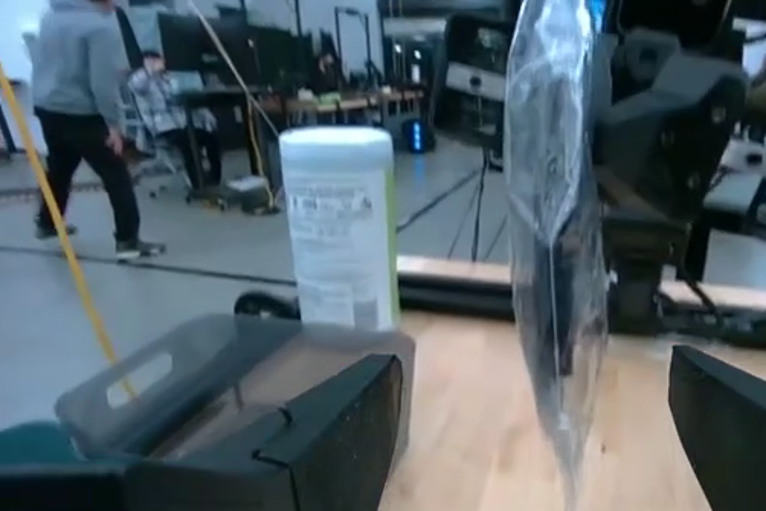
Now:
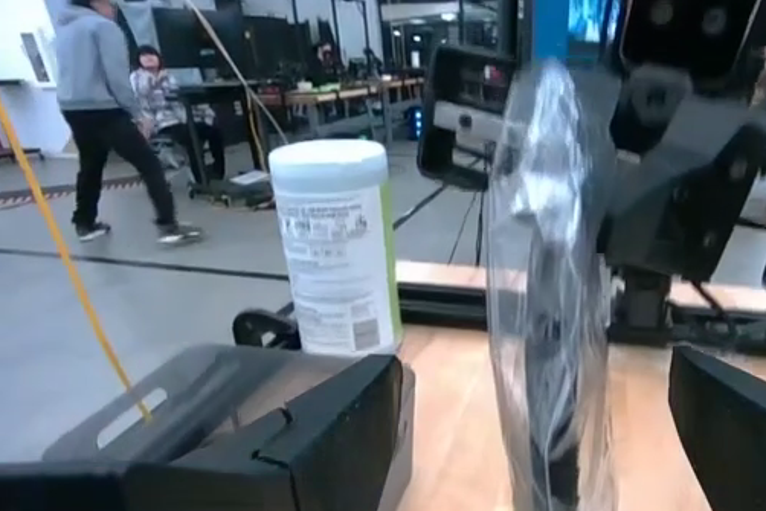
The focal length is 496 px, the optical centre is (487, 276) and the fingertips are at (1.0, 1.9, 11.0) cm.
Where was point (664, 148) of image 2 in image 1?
[653, 91]
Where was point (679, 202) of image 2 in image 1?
[667, 147]
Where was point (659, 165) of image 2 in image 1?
[649, 102]
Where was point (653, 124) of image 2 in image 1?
[644, 79]
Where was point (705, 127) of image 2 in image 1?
[690, 76]
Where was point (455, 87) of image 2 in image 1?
[467, 50]
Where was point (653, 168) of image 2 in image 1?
[644, 104]
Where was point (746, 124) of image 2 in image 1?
[726, 74]
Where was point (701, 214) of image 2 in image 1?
[684, 164]
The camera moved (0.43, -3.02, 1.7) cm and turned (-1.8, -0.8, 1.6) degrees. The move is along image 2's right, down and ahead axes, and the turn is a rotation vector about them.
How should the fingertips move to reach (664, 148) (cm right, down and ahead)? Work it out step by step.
In image 1: (653, 91)
Lens distortion: small
With the camera's turn undone = (653, 91) rotated by (1.8, 0.8, -1.6) degrees = (657, 67)
Shift in y = 67 − 148 = -81 px
Pixels from centre = 67 − 276 = -209 px
Depth = (focal length × move down − pixels from centre × move ahead) ÷ shift = (496 × (-3.02) − (-209) × 1.7) ÷ (-81) = (-1497.92 − (-355.3)) ÷ (-81) = -1142.62 ÷ (-81) = 14.1 cm
Right of the camera = (x − centre x) × depth ÷ focal length = (664 − 487) × 14.1 ÷ 496 = 5.0 cm
Down from the camera = (y − centre y) × depth ÷ focal length = (148 − 276) × 14.1 ÷ 496 = -3.6 cm
Offset = (right, down, depth) − fingertips = (5.0, -3.6, 14.1) − (1.0, 1.9, 11.0) = (4.0, -5.5, 3.1) cm
Between the fingers? no
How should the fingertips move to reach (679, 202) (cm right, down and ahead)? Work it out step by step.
In image 1: (667, 147)
Lens distortion: small
With the camera's turn undone = (667, 147) rotated by (1.8, 0.8, -1.6) degrees = (673, 124)
Shift in y = 124 − 202 = -78 px
Pixels from centre = 124 − 276 = -152 px
Depth = (focal length × move down − pixels from centre × move ahead) ÷ shift = (496 × (-3.02) − (-152) × 1.7) ÷ (-78) = (-1497.92 − (-258.4)) ÷ (-78) = -1239.52 ÷ (-78) = 15.9 cm
Right of the camera = (x − centre x) × depth ÷ focal length = (679 − 487) × 15.9 ÷ 496 = 6.2 cm
Down from the camera = (y − centre y) × depth ÷ focal length = (202 − 276) × 15.9 ÷ 496 = -2.4 cm
Offset = (right, down, depth) − fingertips = (6.2, -2.4, 15.9) − (1.0, 1.9, 11.0) = (5.2, -4.3, 4.9) cm
Between the fingers? no
